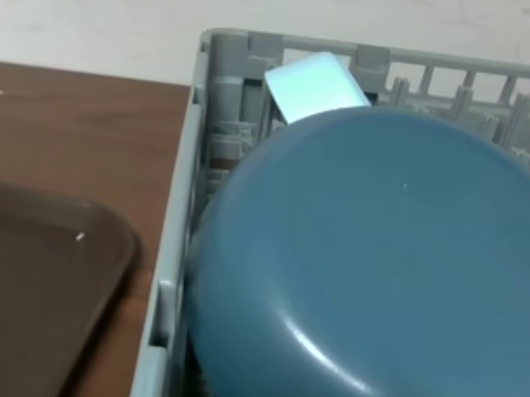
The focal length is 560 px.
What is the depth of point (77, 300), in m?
0.323
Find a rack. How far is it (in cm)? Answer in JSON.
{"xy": [226, 52], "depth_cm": 48.3}
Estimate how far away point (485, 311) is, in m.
0.213
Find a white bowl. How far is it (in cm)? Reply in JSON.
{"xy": [312, 85], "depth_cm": 34.1}
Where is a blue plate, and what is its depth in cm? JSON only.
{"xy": [402, 297], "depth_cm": 20.8}
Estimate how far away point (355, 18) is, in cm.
57.4
